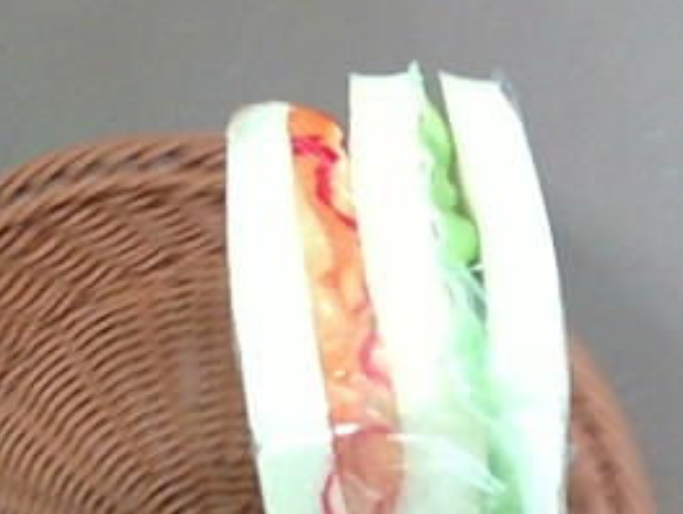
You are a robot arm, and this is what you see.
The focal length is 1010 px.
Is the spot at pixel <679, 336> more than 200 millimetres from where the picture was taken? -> Yes
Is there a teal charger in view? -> No
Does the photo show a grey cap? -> No
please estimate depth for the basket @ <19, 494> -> The basket @ <19, 494> lies at roughly 384 millimetres from the camera.
